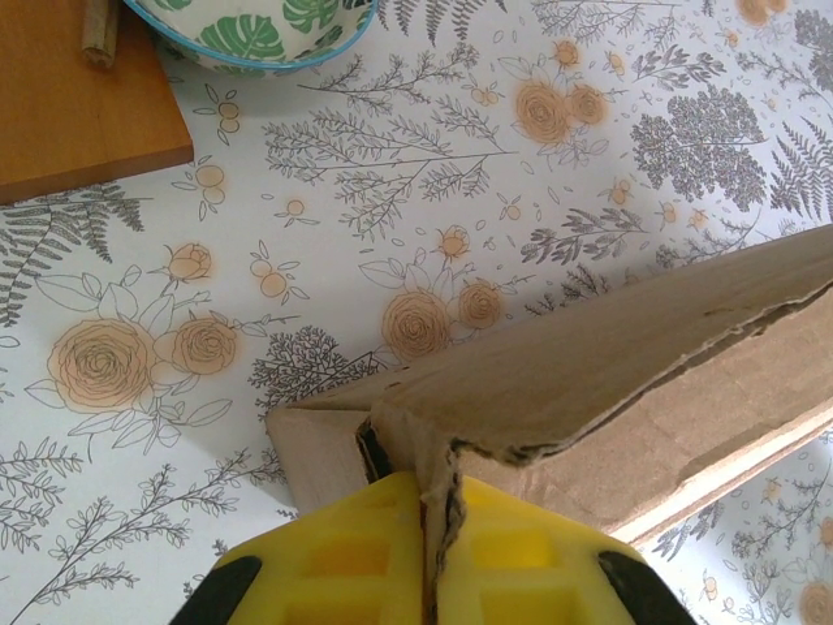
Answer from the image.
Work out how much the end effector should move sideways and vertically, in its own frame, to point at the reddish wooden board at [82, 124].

Left: 146 mm, up: 51 mm.

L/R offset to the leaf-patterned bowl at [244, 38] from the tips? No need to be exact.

Left: 92 mm.

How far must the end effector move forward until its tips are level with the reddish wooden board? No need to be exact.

156 mm.

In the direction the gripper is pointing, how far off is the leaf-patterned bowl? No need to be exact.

220 mm.

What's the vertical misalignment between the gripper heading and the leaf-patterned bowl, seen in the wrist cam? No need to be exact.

Up: 86 mm.

